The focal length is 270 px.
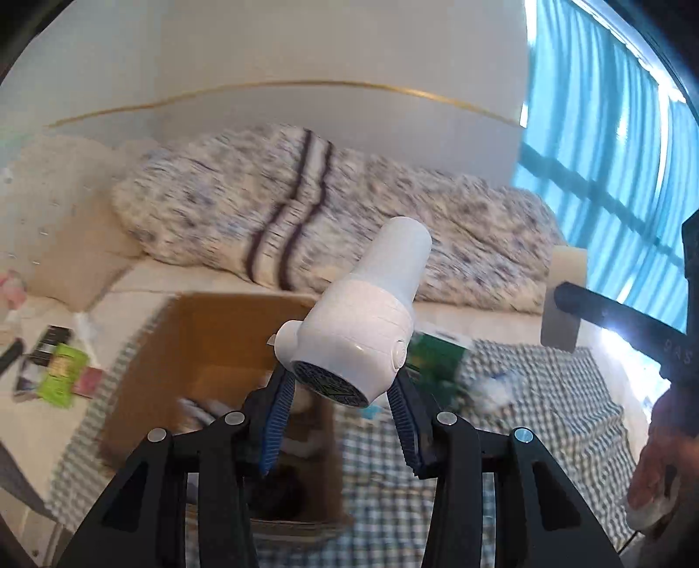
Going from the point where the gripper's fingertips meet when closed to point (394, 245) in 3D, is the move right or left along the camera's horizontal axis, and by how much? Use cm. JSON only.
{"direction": "right", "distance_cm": 2.8}

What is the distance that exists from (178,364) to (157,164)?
720mm

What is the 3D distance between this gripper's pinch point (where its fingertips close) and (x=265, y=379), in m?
0.32

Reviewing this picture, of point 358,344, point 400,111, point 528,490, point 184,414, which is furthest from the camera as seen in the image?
point 400,111

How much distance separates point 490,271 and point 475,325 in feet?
0.54

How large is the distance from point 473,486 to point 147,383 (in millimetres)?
336

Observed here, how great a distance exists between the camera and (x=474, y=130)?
3.292ft

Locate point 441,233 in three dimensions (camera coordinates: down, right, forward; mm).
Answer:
(-205, 316, 781)

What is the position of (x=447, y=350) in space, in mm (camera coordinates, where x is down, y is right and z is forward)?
(79, 165, 387)

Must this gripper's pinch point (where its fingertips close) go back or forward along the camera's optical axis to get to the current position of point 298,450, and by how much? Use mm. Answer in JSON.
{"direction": "forward", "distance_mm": 188}

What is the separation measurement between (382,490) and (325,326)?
312mm

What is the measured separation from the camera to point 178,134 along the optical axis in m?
1.13

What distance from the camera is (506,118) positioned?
3.039 feet

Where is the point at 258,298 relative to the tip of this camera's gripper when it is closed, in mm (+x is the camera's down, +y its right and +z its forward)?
(-37, -106, 215)

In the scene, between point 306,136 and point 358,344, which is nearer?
point 358,344

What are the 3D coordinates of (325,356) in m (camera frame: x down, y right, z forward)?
(0.019, -0.005, 0.089)

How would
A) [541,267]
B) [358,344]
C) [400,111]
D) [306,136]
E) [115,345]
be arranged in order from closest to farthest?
[358,344]
[115,345]
[541,267]
[306,136]
[400,111]

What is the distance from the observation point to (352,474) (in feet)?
0.97

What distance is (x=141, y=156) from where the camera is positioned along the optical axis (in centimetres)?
67.3

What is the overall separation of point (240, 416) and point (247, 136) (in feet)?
3.26

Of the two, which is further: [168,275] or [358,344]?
[168,275]

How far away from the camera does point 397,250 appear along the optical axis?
12.7 centimetres

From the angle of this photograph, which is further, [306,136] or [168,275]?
[306,136]

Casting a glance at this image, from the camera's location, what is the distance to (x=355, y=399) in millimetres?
96

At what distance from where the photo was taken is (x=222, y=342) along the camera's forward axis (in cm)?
38.9

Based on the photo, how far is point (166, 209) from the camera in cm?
64.5

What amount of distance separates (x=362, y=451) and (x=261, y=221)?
61.7 centimetres
